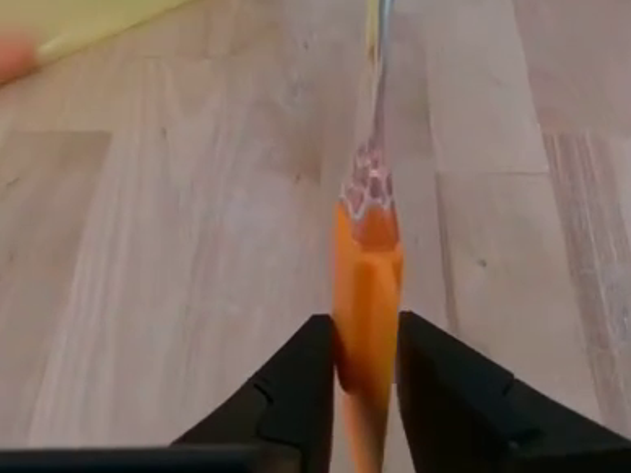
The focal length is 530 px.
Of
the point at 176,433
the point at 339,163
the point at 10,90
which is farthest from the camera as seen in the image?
the point at 10,90

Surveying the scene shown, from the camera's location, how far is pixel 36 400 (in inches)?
7.01

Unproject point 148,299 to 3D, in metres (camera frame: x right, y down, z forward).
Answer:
(-0.062, 0.024, 0.196)

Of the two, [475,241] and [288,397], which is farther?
[475,241]

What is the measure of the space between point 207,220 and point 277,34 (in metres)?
0.112

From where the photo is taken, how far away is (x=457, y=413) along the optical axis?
7.0 centimetres

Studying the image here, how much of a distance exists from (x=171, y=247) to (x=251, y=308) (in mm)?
42

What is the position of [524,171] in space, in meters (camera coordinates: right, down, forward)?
(0.088, -0.027, 0.221)

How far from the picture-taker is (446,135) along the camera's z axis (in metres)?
0.232

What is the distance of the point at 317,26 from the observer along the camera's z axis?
0.268 meters

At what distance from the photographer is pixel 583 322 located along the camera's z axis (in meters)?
0.189

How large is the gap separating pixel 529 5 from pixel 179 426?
0.261 meters

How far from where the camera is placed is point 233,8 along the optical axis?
27.6cm

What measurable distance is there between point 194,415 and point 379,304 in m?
0.108

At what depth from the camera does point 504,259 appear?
0.202 metres

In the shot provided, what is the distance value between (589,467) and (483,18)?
0.269m

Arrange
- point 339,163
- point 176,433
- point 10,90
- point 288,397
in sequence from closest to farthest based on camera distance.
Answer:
point 288,397, point 176,433, point 339,163, point 10,90

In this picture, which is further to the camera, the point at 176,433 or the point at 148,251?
the point at 148,251

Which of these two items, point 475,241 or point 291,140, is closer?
point 475,241

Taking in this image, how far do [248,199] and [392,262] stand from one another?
5.24 inches

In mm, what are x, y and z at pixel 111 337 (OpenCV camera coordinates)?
(-74, 36, 189)

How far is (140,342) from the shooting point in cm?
18.8

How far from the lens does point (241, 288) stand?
0.197m
